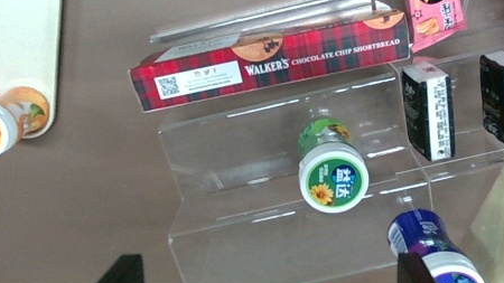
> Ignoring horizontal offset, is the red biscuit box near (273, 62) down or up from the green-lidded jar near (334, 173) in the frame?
up
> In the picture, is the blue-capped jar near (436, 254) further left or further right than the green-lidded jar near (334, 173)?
right
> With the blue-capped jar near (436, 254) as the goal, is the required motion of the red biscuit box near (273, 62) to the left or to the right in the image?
right
